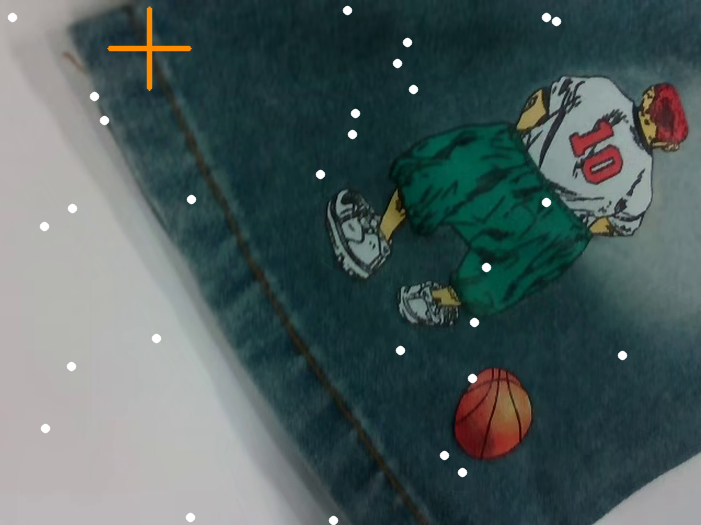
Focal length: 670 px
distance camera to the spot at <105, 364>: 160 mm
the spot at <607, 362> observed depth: 227 mm
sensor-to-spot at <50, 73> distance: 162 mm
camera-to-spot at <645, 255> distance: 242 mm
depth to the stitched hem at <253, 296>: 174 mm
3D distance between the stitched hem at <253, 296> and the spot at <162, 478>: 49 mm
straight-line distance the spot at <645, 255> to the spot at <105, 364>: 186 mm
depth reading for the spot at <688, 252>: 253 mm
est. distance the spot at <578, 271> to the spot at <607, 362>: 33 mm
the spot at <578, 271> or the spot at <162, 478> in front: The spot at <162, 478>
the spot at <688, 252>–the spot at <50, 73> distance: 223 mm
